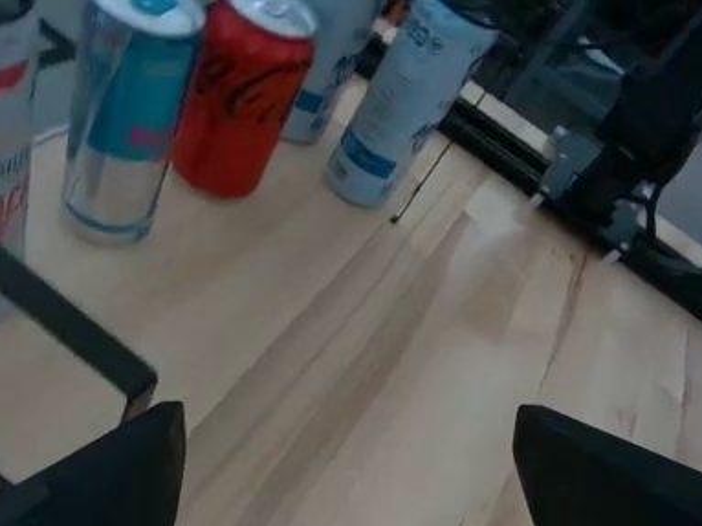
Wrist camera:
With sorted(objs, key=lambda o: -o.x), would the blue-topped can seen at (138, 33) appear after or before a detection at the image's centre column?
after
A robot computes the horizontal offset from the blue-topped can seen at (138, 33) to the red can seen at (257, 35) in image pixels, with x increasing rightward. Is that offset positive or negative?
positive
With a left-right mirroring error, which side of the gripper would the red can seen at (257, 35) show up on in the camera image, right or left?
right
